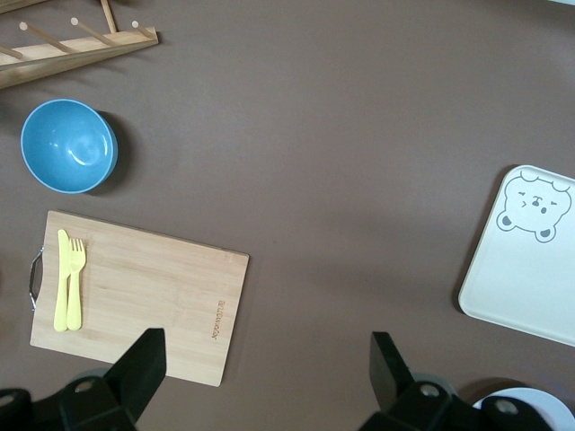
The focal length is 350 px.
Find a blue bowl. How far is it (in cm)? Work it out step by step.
Pixel: (68, 143)
Edges: (36, 178), (99, 114)
Span in the image = √((99 − 36)² + (178 − 114)²) = 90 px
Actual span ≈ 13.1 cm
Depth = focal length × actual span / span in the image = 350 × 13.1 / 90 = 50.9 cm
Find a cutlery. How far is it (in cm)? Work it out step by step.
Pixel: (76, 246)
Edges: (75, 330), (78, 239)
Span in the image = √((78 − 75)² + (330 − 239)²) = 91 px
Actual span ≈ 15.2 cm
Depth = focal length × actual span / span in the image = 350 × 15.2 / 91 = 58.5 cm
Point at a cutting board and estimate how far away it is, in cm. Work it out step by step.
Pixel: (145, 280)
Edges: (42, 277), (234, 321)
Span in the image = √((234 − 42)² + (321 − 277)²) = 197 px
Actual span ≈ 32.1 cm
Depth = focal length × actual span / span in the image = 350 × 32.1 / 197 = 57.0 cm
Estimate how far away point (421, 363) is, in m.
0.600
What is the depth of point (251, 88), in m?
0.538
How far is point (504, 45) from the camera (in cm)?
53.3
